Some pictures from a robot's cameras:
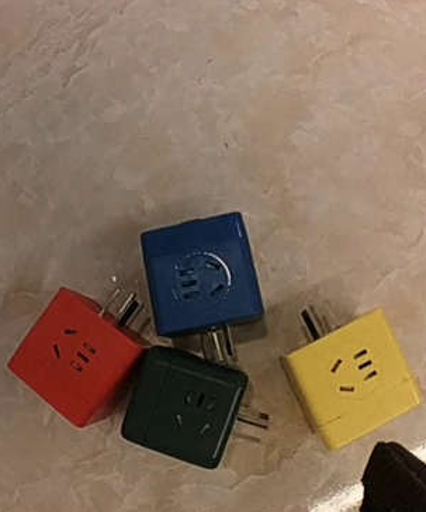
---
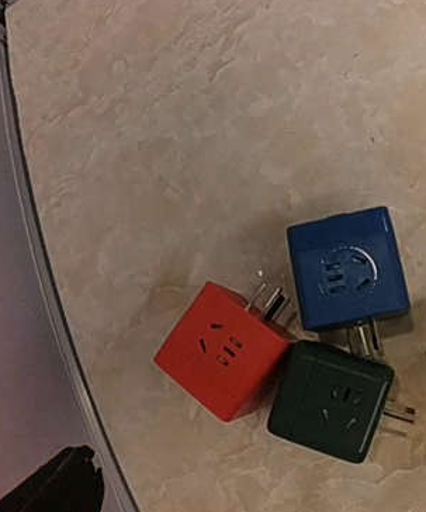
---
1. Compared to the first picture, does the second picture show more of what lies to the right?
No
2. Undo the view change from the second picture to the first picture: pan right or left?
Left
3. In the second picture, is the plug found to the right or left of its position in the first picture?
Right
